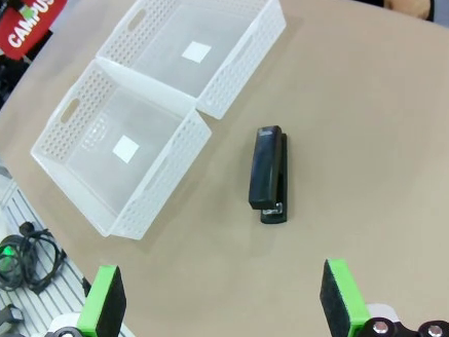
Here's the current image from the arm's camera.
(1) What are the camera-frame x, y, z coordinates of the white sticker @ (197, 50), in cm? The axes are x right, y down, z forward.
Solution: (-3.5, -19.9, 63.2)
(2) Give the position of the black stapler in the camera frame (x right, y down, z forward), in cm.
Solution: (5.7, 2.6, 41.1)
